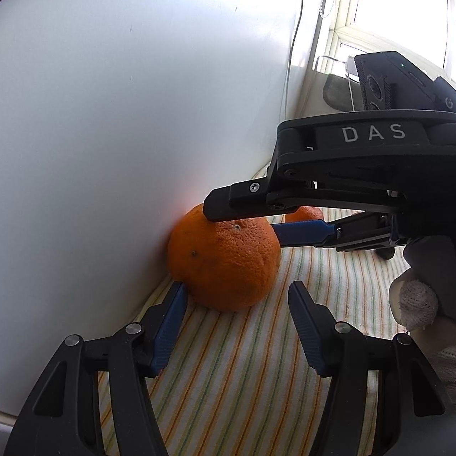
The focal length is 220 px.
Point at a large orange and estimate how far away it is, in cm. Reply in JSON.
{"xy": [227, 264], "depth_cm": 12.4}
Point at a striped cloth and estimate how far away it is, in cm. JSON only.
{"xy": [237, 387], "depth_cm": 10.1}
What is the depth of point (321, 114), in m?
0.439
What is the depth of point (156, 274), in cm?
14.5
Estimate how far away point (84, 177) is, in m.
0.062
